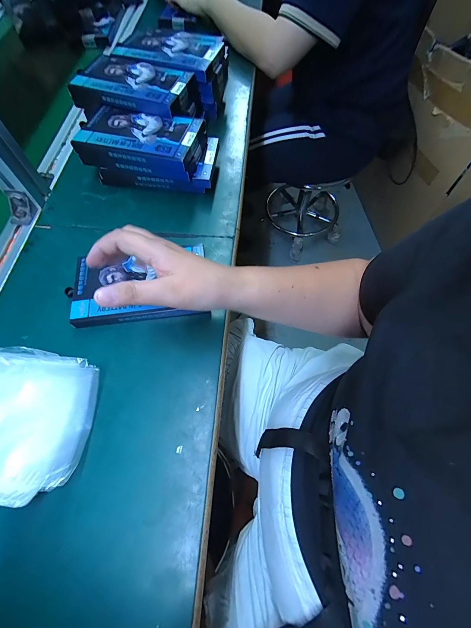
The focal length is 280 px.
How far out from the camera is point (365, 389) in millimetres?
187

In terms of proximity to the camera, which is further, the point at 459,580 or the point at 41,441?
the point at 41,441

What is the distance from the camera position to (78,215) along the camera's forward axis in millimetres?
425

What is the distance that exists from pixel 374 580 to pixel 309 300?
0.719ft

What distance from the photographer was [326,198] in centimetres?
132.4

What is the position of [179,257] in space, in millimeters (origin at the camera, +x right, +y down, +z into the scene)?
(-50, -50, 250)

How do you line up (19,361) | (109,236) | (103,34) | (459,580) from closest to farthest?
(459,580)
(109,236)
(19,361)
(103,34)

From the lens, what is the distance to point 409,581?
15.1 centimetres

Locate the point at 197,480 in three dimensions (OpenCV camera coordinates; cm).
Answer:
(-3.7, 16.3, 27.7)

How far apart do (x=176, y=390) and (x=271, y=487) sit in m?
0.157

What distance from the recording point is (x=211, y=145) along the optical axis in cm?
44.3

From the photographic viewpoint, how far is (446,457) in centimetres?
15.3

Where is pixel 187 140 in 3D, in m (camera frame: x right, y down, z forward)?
(-0.065, -0.240, 0.391)

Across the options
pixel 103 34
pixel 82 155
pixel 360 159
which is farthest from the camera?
pixel 360 159

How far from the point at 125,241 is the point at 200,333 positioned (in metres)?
0.134

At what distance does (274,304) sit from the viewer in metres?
0.295

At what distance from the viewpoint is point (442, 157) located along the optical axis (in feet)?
2.759

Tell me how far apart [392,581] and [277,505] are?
172 mm

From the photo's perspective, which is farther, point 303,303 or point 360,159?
point 360,159

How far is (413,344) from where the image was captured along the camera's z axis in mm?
172

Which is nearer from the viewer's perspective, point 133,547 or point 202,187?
point 133,547

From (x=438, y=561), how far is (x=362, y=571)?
4.0cm

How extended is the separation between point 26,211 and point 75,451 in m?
0.353
